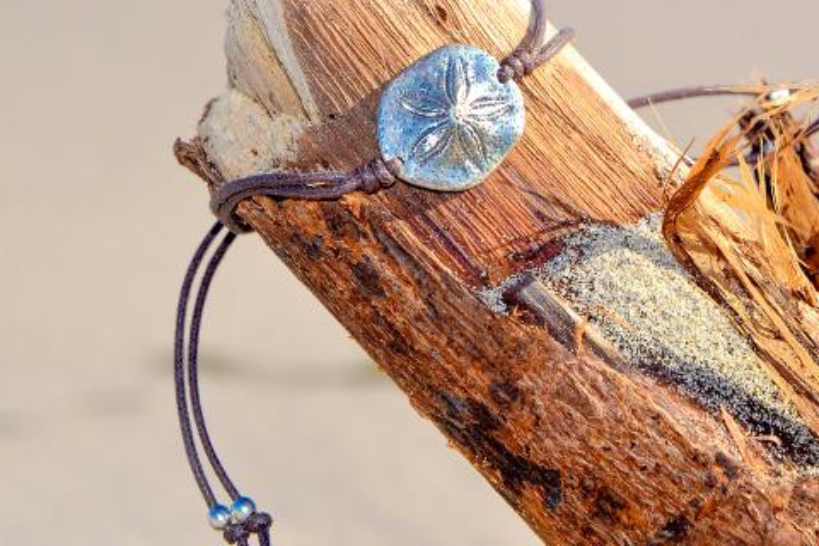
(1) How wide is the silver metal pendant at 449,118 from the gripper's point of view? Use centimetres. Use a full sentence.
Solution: The physical width of the silver metal pendant at 449,118 comes out to 1.8 centimeters.
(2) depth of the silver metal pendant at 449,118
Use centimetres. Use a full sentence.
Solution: The scene depth at the silver metal pendant at 449,118 is 24.2 centimeters.
